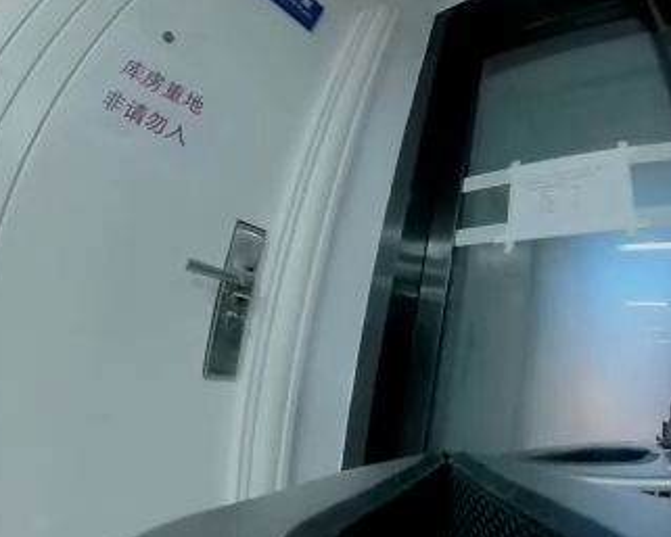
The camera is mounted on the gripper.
the lock at [233, 301] z-depth: 678 millimeters
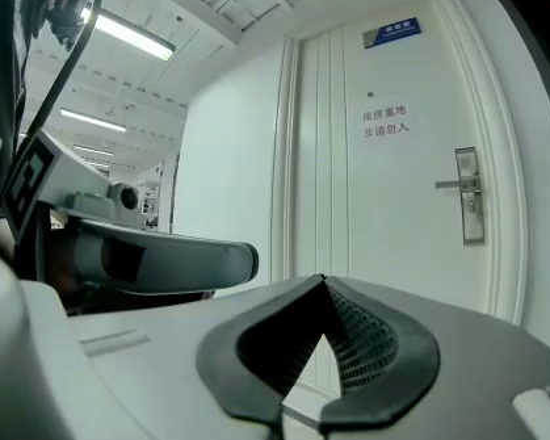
the spot at pixel [198, 101] z-depth: 1909 millimeters
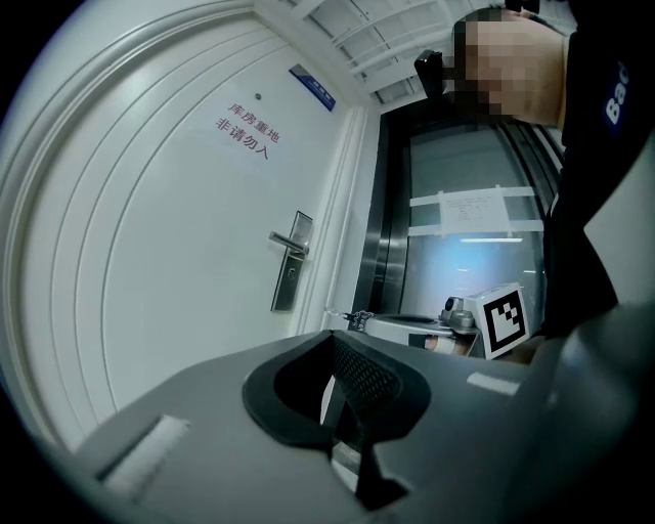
the spot at pixel [387, 277] z-depth: 727 millimeters
